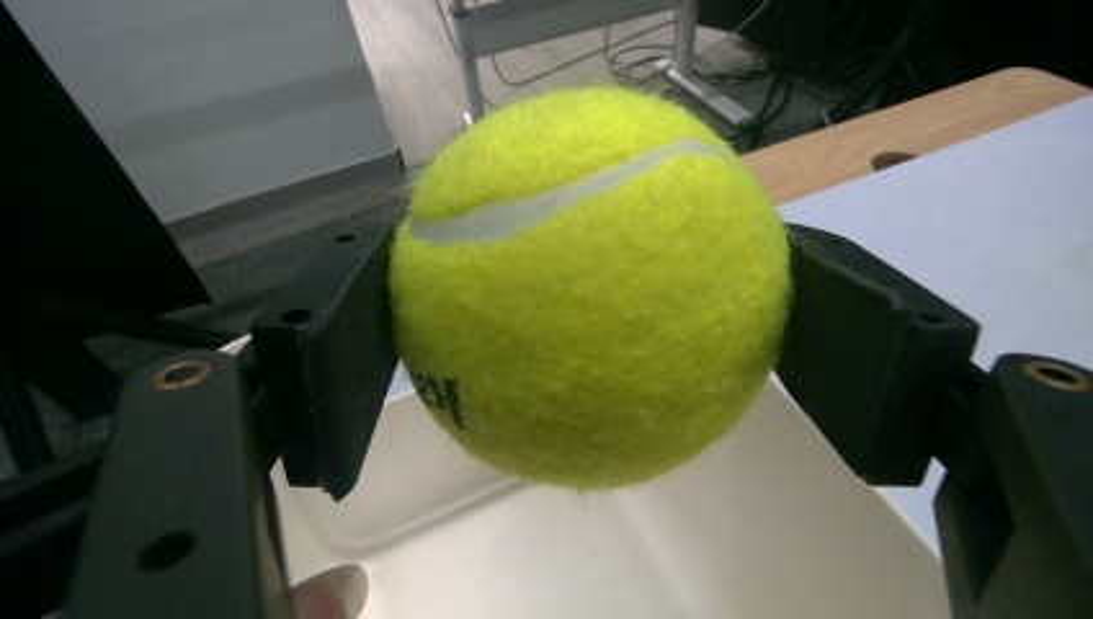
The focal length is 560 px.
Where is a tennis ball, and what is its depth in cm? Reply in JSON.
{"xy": [589, 254], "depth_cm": 8.0}
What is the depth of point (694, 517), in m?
0.262
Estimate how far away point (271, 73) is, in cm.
150.9
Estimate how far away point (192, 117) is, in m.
1.499
